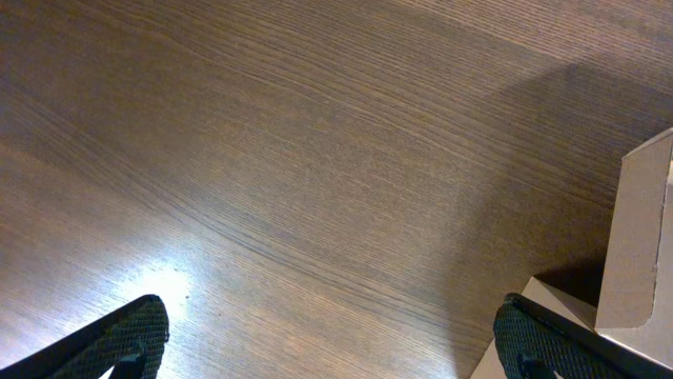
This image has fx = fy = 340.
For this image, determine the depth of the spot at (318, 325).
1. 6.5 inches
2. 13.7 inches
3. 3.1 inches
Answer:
2. 13.7 inches
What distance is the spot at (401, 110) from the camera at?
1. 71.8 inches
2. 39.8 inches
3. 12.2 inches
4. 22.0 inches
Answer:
3. 12.2 inches
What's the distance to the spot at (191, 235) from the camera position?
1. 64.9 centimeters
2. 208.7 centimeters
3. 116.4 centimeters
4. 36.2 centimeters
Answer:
4. 36.2 centimeters
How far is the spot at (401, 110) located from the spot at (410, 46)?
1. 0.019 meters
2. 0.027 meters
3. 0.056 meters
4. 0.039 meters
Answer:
3. 0.056 meters
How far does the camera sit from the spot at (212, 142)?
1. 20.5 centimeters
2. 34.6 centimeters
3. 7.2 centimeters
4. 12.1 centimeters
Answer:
2. 34.6 centimeters
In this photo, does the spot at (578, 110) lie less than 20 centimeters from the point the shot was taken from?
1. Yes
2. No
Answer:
2. No
